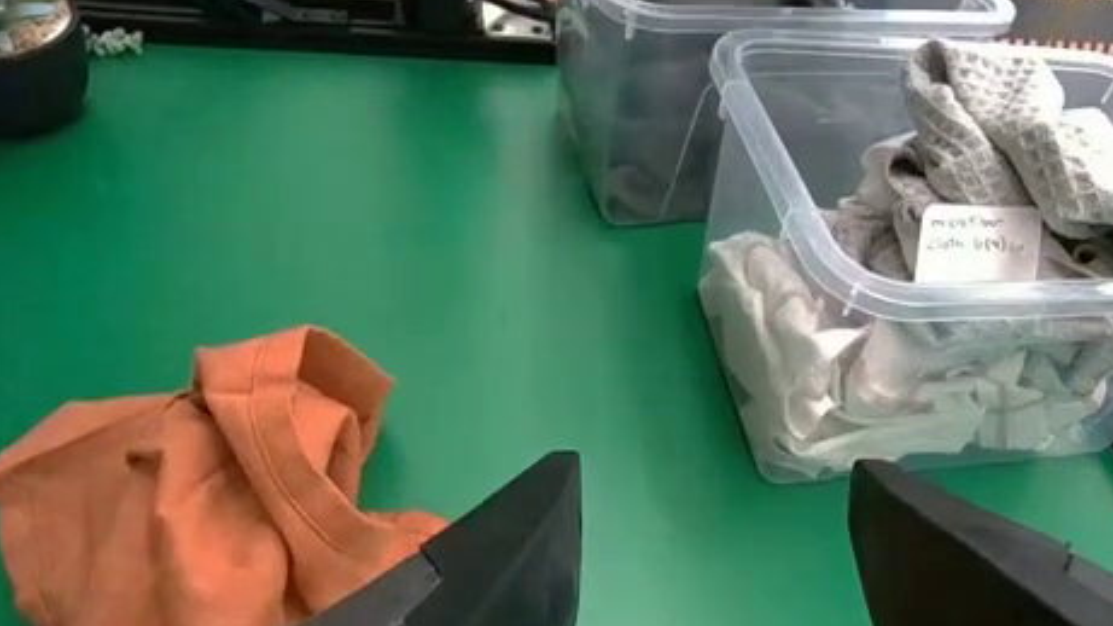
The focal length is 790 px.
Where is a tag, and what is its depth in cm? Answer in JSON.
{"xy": [979, 247], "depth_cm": 26.8}
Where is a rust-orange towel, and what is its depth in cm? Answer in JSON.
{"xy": [189, 532], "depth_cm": 23.5}
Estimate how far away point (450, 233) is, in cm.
46.5
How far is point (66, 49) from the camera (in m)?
0.44
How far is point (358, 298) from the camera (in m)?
0.42
